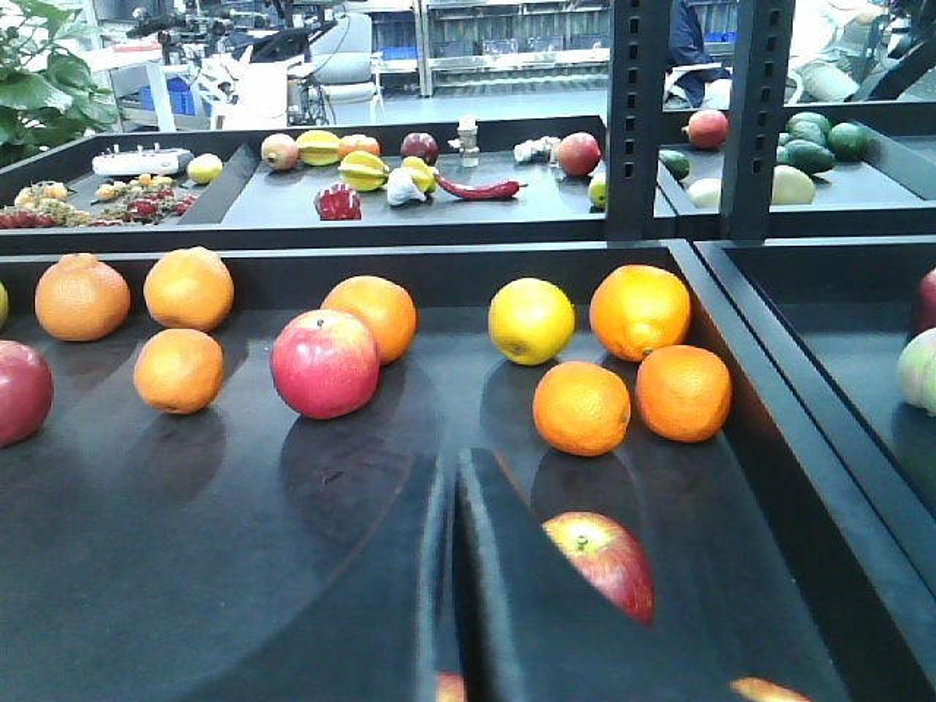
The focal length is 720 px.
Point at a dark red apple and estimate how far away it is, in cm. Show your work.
Pixel: (24, 369)
Edges: (27, 345), (27, 436)
Apparent span = 436 - 345 = 91 px
Actual span ≈ 7.9 cm
Depth = focal length · actual span / apparent span = 720 · 7.9 / 91 = 62.5 cm
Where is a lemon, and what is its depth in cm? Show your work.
Pixel: (531, 315)
Edges: (531, 278), (531, 364)
Apparent span = 364 - 278 = 86 px
Actual span ≈ 8.4 cm
Depth = focal length · actual span / apparent span = 720 · 8.4 / 86 = 70.3 cm
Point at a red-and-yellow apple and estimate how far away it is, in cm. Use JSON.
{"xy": [600, 547], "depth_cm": 37.4}
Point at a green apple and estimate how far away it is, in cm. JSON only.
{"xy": [593, 190], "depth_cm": 118.8}
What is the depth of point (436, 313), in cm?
85.5
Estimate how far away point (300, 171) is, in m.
1.549
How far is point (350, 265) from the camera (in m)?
0.854
